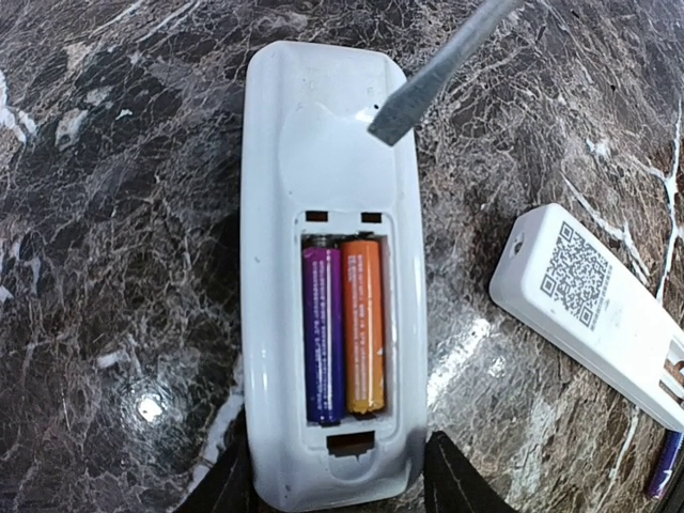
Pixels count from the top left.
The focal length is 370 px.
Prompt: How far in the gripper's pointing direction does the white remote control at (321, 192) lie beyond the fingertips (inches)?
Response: Still 0.9 in.

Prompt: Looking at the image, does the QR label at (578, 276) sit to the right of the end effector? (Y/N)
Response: Y

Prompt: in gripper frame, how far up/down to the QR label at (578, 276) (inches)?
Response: The up/down offset of the QR label at (578, 276) from the tool axis, in the end effector's frame, is 1.6 in up.

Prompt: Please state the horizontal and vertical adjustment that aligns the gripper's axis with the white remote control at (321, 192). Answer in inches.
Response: Move 0.2 in to the left and 2.6 in up.

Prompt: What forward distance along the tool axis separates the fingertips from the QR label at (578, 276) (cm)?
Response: Approx. 2.5 cm.

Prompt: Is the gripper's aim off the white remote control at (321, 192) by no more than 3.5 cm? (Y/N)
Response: N

